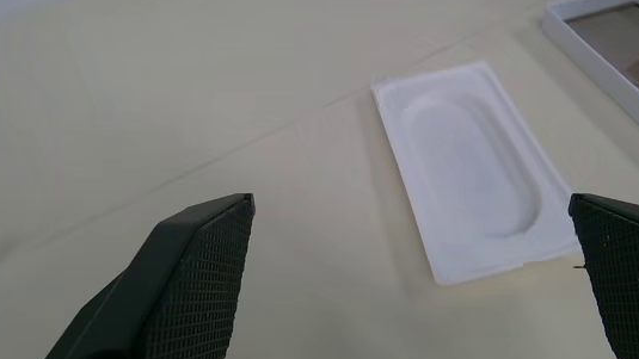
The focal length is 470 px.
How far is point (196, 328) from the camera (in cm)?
7.0
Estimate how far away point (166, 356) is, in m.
0.061
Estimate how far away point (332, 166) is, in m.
0.280
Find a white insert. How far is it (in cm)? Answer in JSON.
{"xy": [487, 195], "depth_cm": 25.4}
